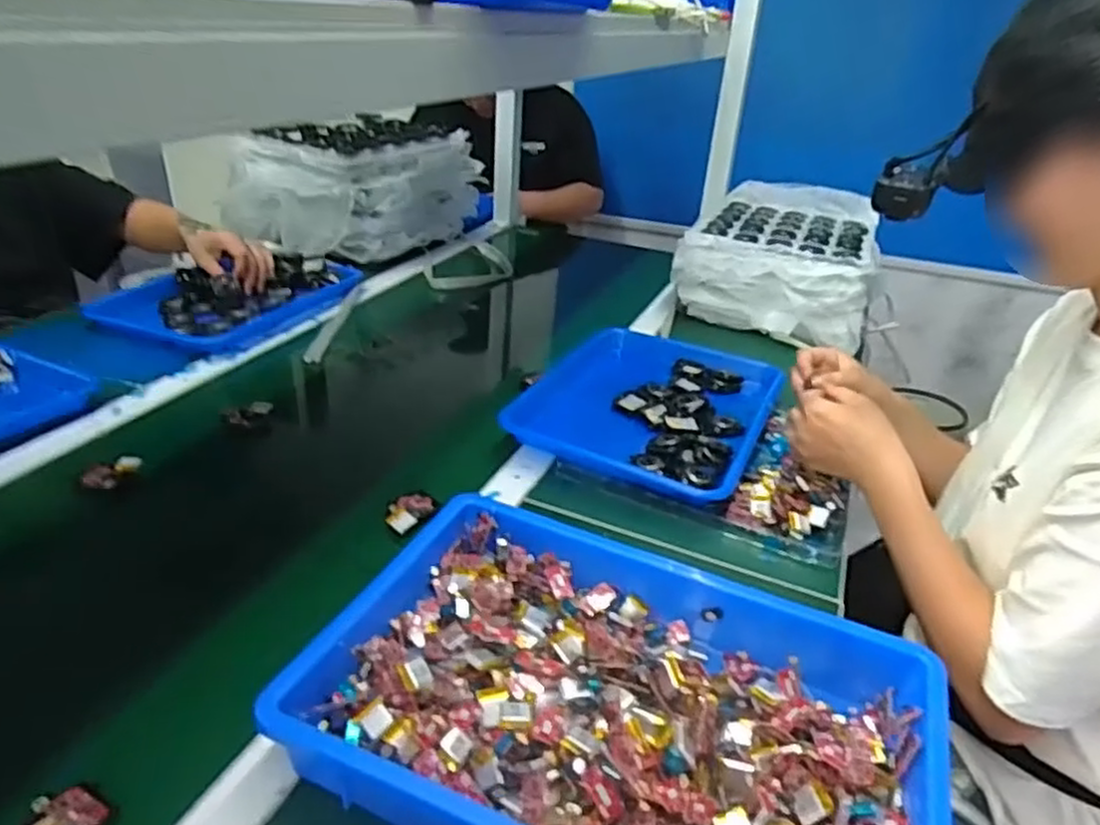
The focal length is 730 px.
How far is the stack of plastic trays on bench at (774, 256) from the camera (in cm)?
120.9
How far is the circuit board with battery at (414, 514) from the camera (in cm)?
68.0
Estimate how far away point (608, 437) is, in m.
0.86
